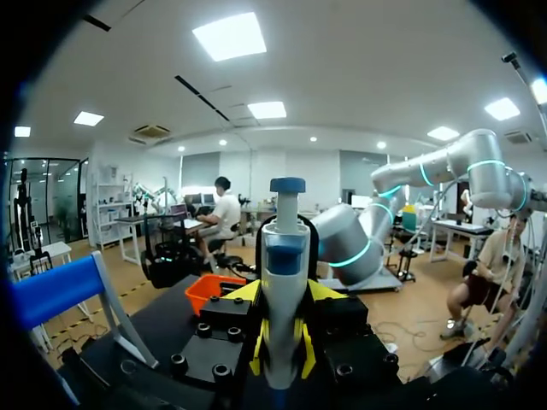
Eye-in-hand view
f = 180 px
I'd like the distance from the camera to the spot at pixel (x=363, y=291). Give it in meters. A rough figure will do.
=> 1.9 metres
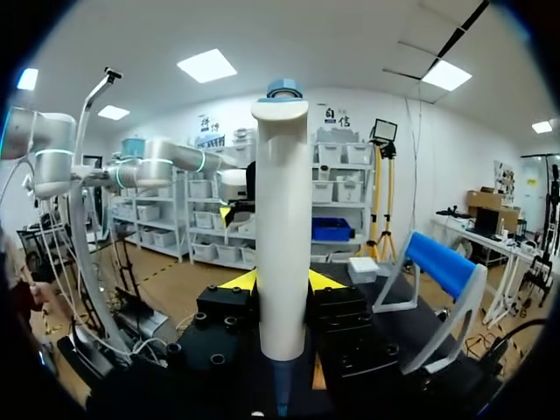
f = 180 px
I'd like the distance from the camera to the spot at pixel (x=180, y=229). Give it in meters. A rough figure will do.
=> 2.6 metres
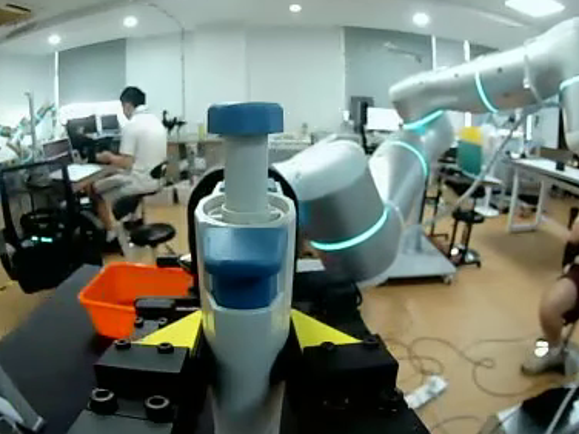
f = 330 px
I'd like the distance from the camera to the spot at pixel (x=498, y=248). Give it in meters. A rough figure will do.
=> 2.7 metres
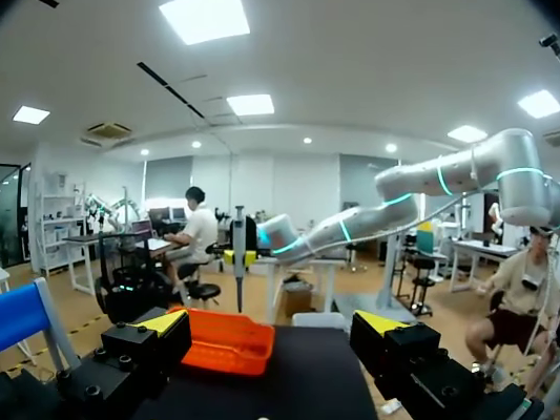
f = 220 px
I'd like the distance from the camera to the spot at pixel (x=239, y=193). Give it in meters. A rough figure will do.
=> 5.3 metres
